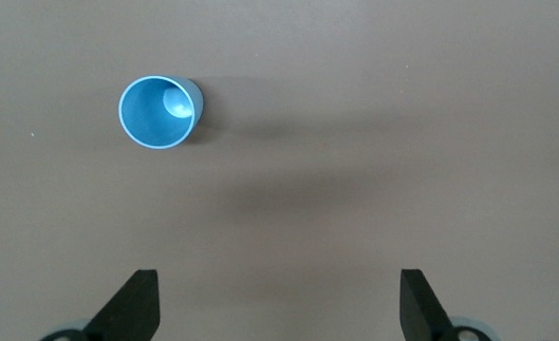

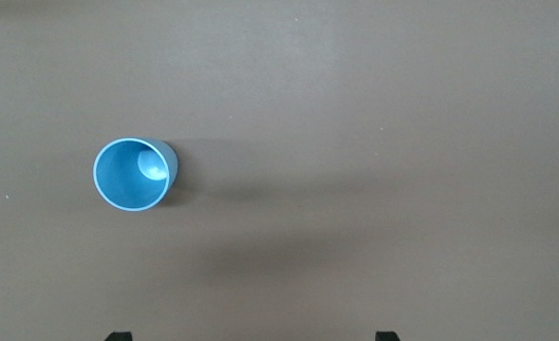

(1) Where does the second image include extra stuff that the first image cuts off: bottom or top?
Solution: Top
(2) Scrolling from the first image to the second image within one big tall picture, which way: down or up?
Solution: Up
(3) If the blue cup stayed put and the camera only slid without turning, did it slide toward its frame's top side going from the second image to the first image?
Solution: No
